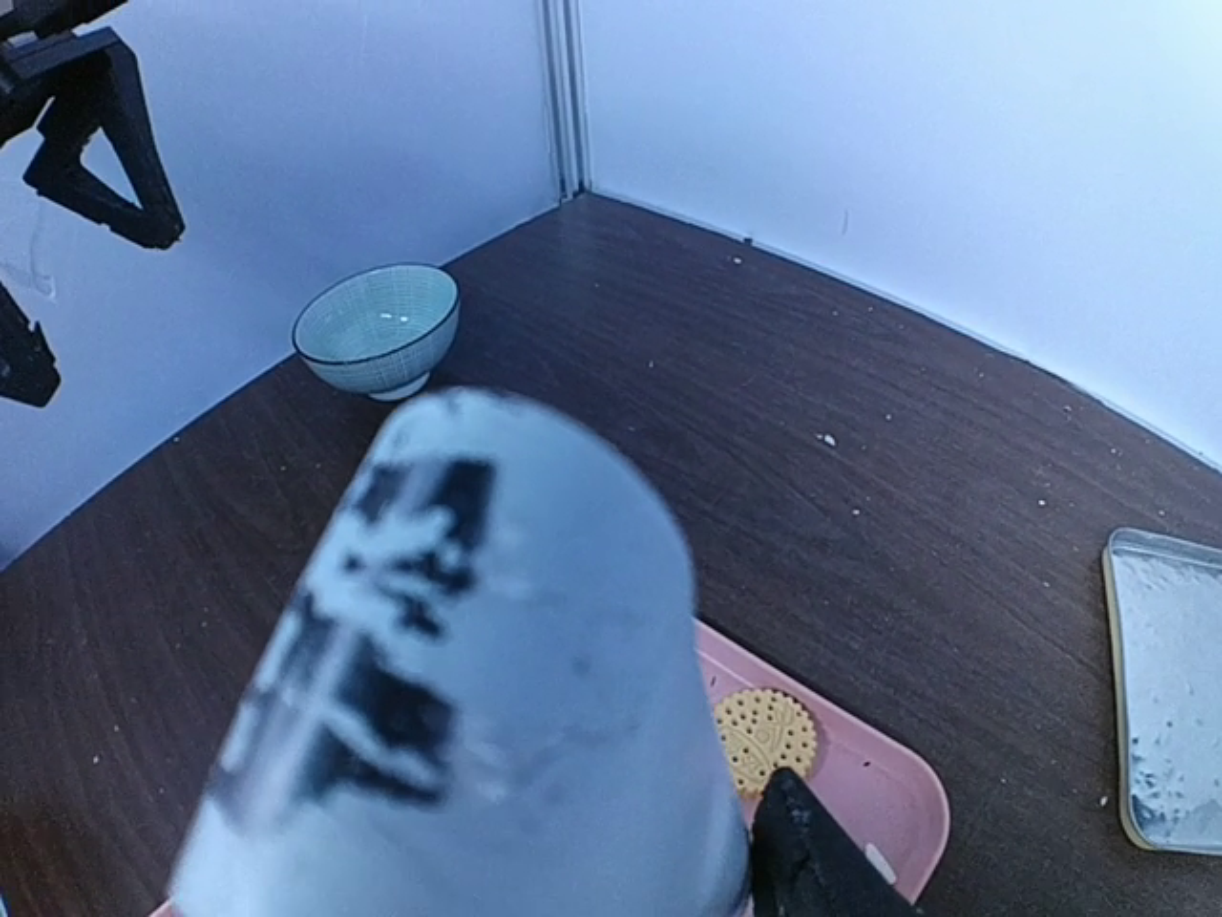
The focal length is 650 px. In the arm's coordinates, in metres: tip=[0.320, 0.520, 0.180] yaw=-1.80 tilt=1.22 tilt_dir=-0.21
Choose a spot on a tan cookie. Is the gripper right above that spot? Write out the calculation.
Tan cookie: at (766, 730)
Going straight down, the gripper lands at: (653, 905)
Gap right in the picture: about 0.048 m
Gap up in the picture: about 0.068 m
Picture right, in the arm's axes = (cos(yaw), sin(yaw)) = (cos(-1.80), sin(-1.80)) = (-0.227, -0.974)
Picture up, in the arm's axes = (-sin(yaw), cos(yaw)) = (0.974, -0.227)
Move = gap right * picture right + gap up * picture up = 0.048 * (-0.227, -0.974) + 0.068 * (0.974, -0.227) = (0.055, -0.062) m
New position = tip + move = (0.320, 0.520) + (0.055, -0.062) = (0.375, 0.458) m
Distance to move = sqrt(0.055^2 + (-0.062)^2) = 0.083 m
Lined up (within 0.02 m)? 0.083 >= 0.02, so no
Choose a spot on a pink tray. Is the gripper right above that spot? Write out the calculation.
Pink tray: at (881, 791)
Going straight down, the gripper lands at: (653, 905)
Gap right in the picture: about 0.095 m
Gap up in the picture: about 0.039 m
Picture right, in the arm's axes = (cos(yaw), sin(yaw)) = (cos(-1.80), sin(-1.80)) = (-0.227, -0.974)
Picture up, in the arm's axes = (-sin(yaw), cos(yaw)) = (0.974, -0.227)
Move = gap right * picture right + gap up * picture up = 0.095 * (-0.227, -0.974) + 0.039 * (0.974, -0.227) = (0.016, -0.101) m
New position = tip + move = (0.320, 0.520) + (0.016, -0.101) = (0.336, 0.419) m
Distance to move = sqrt(0.016^2 + (-0.101)^2) = 0.102 m
Lined up (within 0.02 m)? 0.102 >= 0.02, so no
